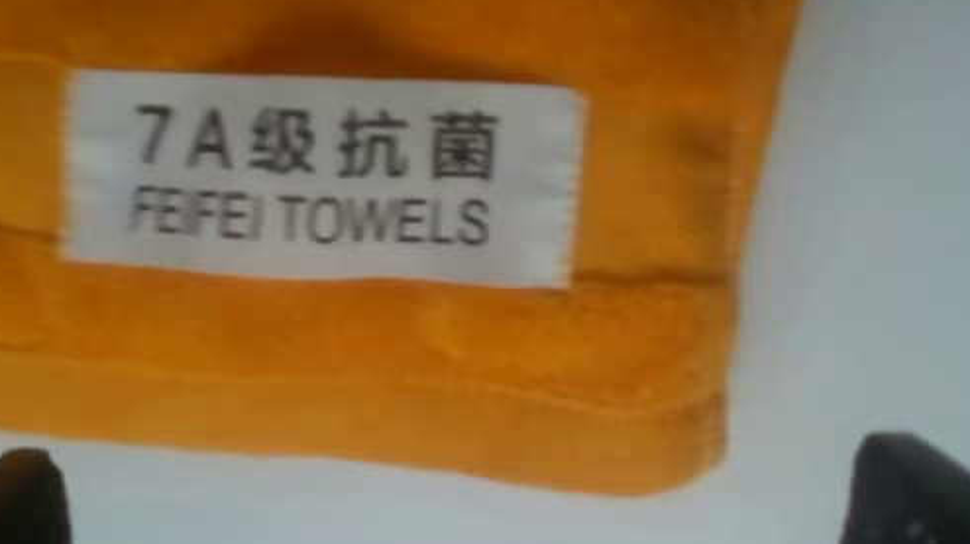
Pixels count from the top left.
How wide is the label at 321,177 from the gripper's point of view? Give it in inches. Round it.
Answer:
Approximately 1 inch
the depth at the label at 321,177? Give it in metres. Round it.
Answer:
Approximately 0.18 metres
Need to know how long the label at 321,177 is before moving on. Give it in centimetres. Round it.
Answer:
Approximately 8 centimetres
